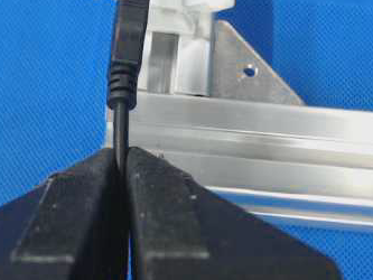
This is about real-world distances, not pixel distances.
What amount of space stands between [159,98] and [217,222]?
128 millimetres

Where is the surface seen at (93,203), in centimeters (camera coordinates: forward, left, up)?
(10.9, 1.4, -1.0)

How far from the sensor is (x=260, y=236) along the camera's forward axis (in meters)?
0.09

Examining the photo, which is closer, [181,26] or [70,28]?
[181,26]

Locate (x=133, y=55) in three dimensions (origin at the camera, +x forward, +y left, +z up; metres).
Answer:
(0.163, 0.012, 0.019)

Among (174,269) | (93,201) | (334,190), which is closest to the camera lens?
(174,269)

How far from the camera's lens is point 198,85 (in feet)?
0.74

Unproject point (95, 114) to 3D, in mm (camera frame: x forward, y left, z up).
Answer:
(252, 31, 9)

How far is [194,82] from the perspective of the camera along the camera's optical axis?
0.23 m

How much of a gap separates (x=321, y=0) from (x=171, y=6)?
7.2 cm

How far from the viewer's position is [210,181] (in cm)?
21.5

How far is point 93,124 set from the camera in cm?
25.0

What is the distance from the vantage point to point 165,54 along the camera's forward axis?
0.23 meters

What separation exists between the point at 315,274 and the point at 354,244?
16.3cm

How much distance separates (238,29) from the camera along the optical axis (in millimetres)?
267

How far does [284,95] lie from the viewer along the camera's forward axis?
0.23 m

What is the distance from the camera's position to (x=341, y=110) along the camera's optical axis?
22.6cm

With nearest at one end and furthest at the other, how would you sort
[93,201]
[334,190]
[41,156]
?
[93,201] < [334,190] < [41,156]

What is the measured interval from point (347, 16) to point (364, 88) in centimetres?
2.9

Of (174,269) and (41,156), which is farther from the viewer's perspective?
(41,156)

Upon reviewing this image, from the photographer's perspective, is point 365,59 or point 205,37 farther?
point 365,59

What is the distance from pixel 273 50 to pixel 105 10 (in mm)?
63
